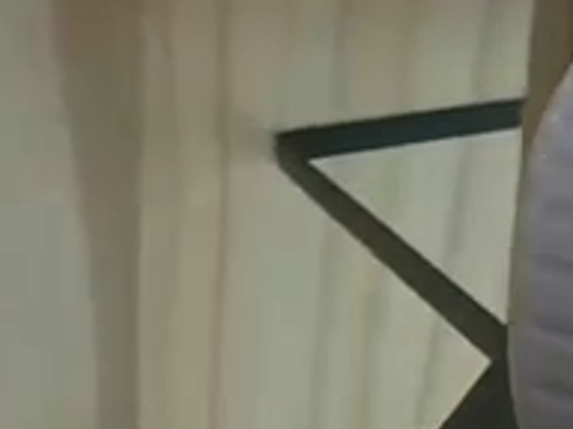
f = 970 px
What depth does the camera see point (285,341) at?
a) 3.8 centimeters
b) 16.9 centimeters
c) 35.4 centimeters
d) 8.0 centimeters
c
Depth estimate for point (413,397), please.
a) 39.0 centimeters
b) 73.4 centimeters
a
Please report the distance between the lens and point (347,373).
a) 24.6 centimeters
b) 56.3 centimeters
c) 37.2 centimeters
c
